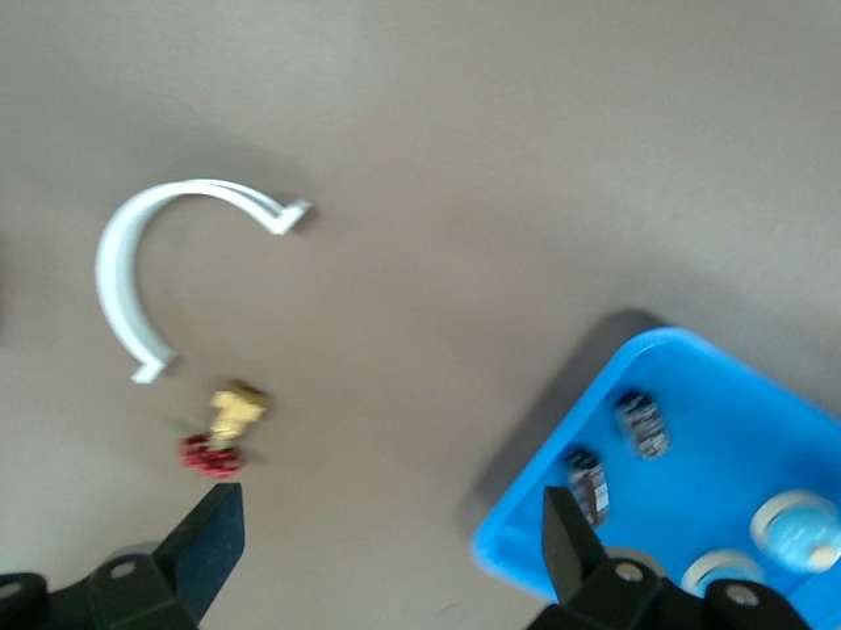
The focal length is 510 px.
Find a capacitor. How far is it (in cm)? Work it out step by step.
Location: (640, 424)
Edge pixels: (628, 394), (659, 455)
Size in the image = sqrt((659 - 628)**2 + (455 - 394)**2) = 68 px
Actual size ~ 5.3 cm
Depth = focal length * actual size / size in the image = 510 * 5.3 / 68 = 39.8 cm
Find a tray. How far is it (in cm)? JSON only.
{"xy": [715, 433], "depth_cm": 42.2}
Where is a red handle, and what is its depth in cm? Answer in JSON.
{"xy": [227, 428], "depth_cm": 40.9}
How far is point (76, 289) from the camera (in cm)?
40.4
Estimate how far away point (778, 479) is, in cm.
43.4
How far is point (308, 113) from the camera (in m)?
0.351
